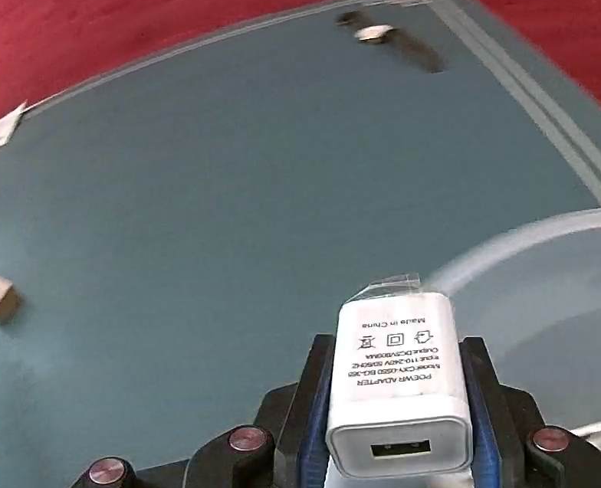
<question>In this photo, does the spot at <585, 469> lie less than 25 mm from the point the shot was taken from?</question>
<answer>no</answer>
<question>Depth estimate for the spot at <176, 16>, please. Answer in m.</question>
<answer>0.578 m</answer>
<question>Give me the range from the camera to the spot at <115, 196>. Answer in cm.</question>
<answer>35.3 cm</answer>
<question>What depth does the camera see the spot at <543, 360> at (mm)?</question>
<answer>165 mm</answer>
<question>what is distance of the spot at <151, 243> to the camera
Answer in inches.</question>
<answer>11.7 in</answer>
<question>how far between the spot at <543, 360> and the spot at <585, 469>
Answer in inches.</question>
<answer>4.5 in</answer>
